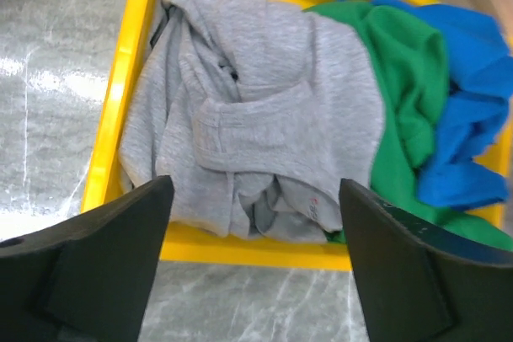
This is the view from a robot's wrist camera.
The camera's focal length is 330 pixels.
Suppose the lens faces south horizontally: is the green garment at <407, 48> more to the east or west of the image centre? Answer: west
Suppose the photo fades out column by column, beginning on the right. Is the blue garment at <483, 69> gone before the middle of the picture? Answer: yes
